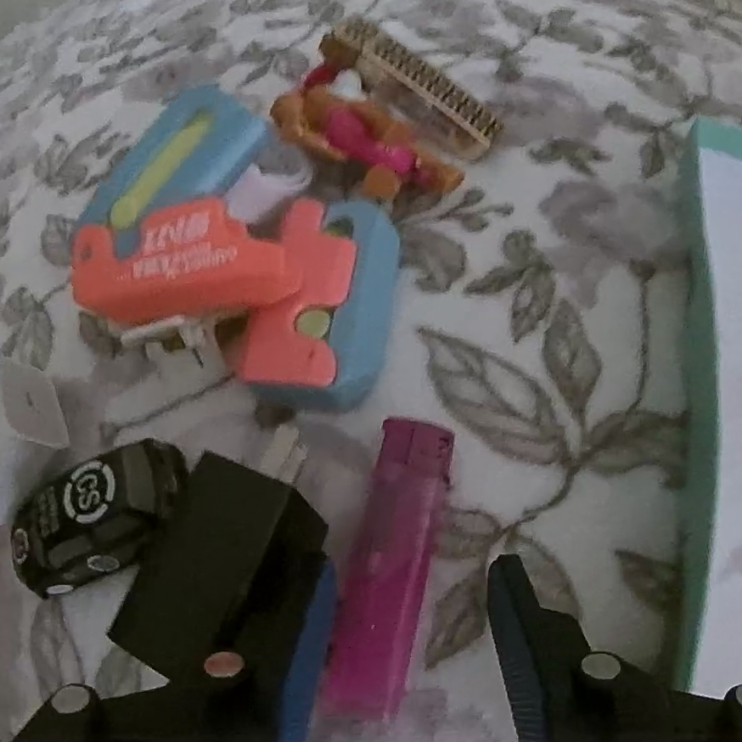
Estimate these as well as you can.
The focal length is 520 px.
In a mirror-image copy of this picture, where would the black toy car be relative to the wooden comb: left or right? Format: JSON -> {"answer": "right"}
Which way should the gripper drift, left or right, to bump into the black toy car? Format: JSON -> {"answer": "left"}
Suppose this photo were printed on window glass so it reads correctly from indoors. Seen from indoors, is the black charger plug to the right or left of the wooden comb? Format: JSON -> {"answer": "left"}
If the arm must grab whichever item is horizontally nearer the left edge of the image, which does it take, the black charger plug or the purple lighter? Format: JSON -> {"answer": "the black charger plug"}
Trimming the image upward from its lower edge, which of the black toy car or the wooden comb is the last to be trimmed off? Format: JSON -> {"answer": "the wooden comb"}
